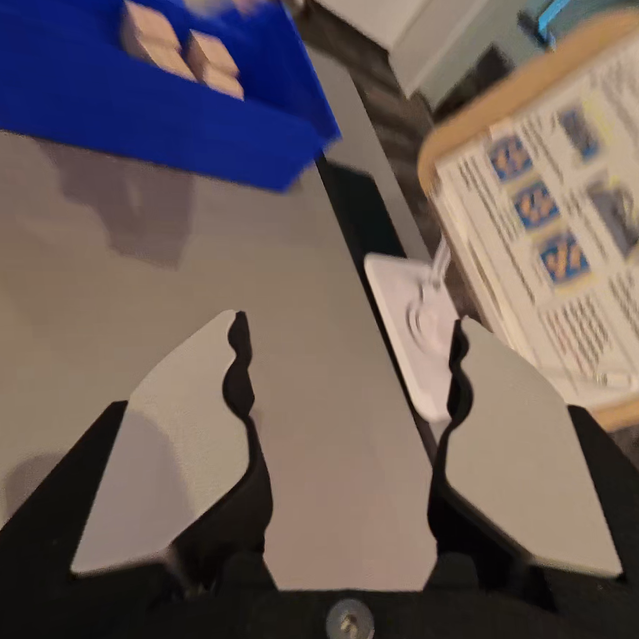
the spot at (x=479, y=504) camera range:
63 millimeters
camera range to the spot at (x=576, y=349):
329 millimeters
the spot at (x=265, y=190) depth:
483 millimeters
dist the spot at (x=200, y=32) to the spot at (x=159, y=75):
235 millimeters
spatial distance the spot at (x=619, y=332) to the spot at (x=479, y=504):
339 millimeters
proximity winner the spot at (x=200, y=32) vs the spot at (x=159, y=75):
the spot at (x=159, y=75)
